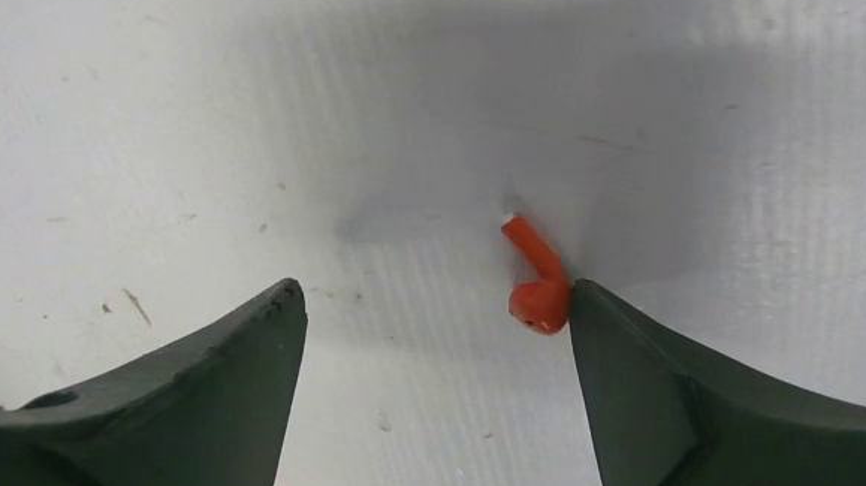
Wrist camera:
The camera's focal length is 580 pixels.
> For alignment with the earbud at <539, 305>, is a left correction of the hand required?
nope
